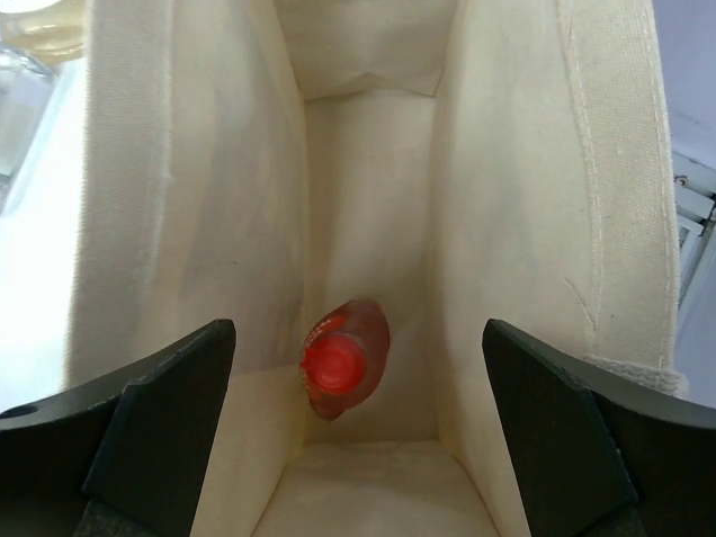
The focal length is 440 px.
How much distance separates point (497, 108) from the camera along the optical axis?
0.633 ft

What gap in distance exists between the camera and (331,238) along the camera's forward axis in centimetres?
42.3

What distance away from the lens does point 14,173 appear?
445 millimetres

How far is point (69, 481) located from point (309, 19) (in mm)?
334

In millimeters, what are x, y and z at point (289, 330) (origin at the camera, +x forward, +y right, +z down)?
(334, -51, 47)

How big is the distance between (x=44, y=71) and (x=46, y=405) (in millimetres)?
509

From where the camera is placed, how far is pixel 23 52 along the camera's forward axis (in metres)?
0.431

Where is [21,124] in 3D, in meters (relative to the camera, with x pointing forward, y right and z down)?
(0.453, -0.346, -0.148)

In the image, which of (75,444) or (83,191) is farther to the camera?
(83,191)

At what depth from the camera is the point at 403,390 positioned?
1.307 ft

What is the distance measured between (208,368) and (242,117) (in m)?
0.132

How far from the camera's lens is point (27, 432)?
60 millimetres

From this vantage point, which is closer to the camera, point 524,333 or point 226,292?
point 524,333

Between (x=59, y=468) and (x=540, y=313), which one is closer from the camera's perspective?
(x=59, y=468)

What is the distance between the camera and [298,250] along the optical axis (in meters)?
0.369

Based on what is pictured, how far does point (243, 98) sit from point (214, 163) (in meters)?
0.051

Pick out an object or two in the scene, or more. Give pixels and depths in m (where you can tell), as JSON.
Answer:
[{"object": "red cap", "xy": [343, 364]}, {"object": "bag", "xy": [504, 224], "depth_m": 0.187}]

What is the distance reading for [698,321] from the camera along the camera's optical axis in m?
0.430
